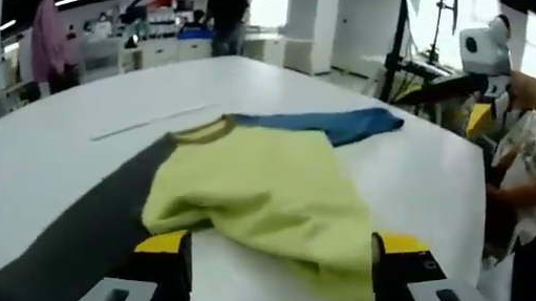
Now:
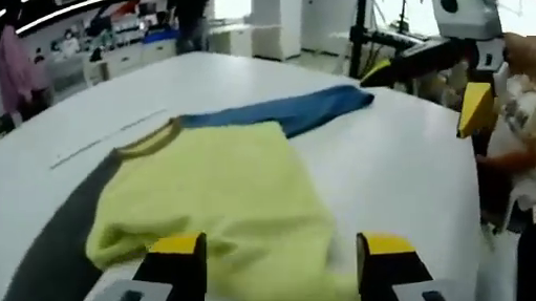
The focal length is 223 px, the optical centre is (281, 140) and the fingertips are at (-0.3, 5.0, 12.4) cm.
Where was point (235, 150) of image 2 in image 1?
[287, 150]
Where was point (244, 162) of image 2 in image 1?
[297, 161]
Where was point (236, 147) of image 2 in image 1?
[287, 148]
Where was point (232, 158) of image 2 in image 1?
[286, 157]
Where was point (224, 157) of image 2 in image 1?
[279, 155]
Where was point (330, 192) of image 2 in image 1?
[366, 193]
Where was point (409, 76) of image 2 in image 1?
[432, 101]
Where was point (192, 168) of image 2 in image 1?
[249, 160]
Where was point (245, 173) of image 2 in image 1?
[299, 170]
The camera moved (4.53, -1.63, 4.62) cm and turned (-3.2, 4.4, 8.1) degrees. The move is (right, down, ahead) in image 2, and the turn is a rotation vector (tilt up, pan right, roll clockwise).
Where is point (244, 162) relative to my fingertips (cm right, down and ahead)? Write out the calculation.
In image 1: (297, 161)
Lens distortion: small
Corrected for the turn = (297, 161) rotated by (3.2, -4.4, -8.1) degrees = (282, 147)
Parallax in x = 282 − 244 = 38 px
Pixels from centre = 282 − 281 = 1 px
Depth = (focal length × move right − pixels from centre × move ahead) / parallax = (223 × 4.53 − 1 × 4.62) / 38 = (1010.19 − 4.62) / 38 = 1005.57 / 38 = 26.5 cm
Right of the camera = (x − centre x) × depth / focal length = (244 − 281) × 26.5 / 223 = -4.4 cm
Down from the camera = (y − centre y) × depth / focal length = (162 − 140) × 26.5 / 223 = 2.6 cm
Offset = (right, down, depth) − fingertips = (-4.4, 2.6, 26.5) − (-0.3, 5.0, 12.4) = (-4.1, -2.4, 14.1) cm
Would the fingertips close on that exact spot? no
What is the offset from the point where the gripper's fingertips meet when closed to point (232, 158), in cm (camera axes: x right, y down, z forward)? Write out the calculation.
In image 1: (286, 157)
Lens distortion: small
Corrected for the turn = (286, 157) rotated by (3.2, -4.4, -8.1) degrees = (270, 145)
Parallax in x = 270 − 232 = 38 px
Pixels from centre = 270 − 281 = -11 px
Depth = (focal length × move right − pixels from centre × move ahead) / parallax = (223 × 4.53 − (-11) × 4.62) / 38 = (1010.19 − (-50.82)) / 38 = 1061.01 / 38 = 27.9 cm
Right of the camera ≈ -6.2 cm
Down from the camera ≈ 2.4 cm
Offset = (right, down, depth) − fingertips = (-6.2, 2.4, 27.9) − (-0.3, 5.0, 12.4) = (-5.9, -2.6, 15.5) cm
Would the fingertips close on that exact spot? no
